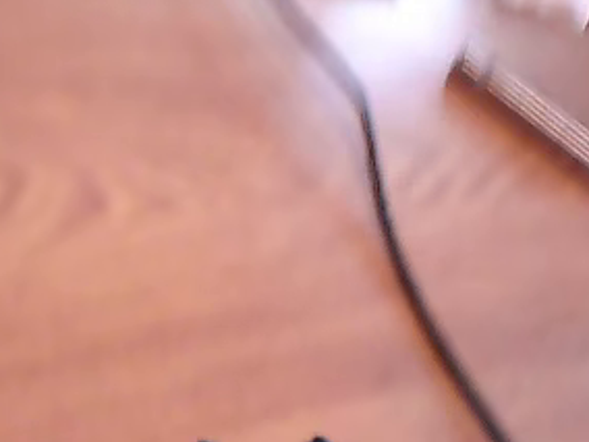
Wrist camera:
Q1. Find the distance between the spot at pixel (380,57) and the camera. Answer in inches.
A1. ~18.5 in.

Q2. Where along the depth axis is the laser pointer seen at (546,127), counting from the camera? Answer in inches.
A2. ~19.3 in.

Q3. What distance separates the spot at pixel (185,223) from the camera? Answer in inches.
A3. ~13.7 in.

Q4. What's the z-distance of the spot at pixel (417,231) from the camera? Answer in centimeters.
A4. ~40.0 cm.

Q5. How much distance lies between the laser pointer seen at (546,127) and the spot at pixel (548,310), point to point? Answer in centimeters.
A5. ~12.2 cm.

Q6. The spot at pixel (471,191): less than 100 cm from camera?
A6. Yep.

